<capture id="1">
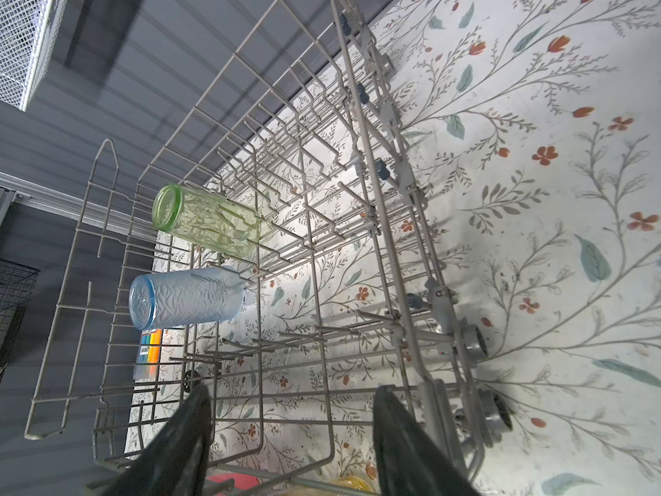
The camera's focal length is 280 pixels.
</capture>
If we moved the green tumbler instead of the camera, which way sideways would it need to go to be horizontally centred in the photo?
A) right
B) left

A

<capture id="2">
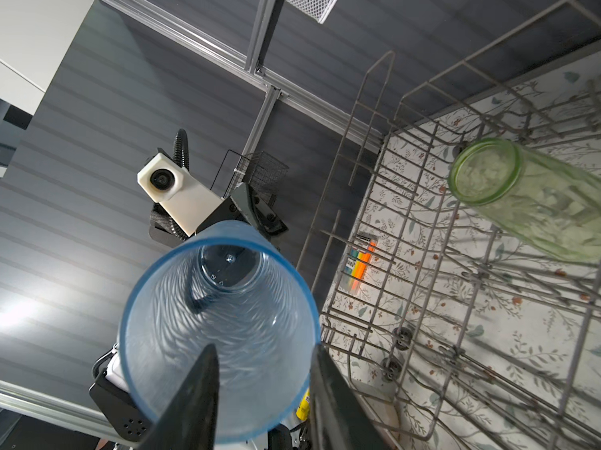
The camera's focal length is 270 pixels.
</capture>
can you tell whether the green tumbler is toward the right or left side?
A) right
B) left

A

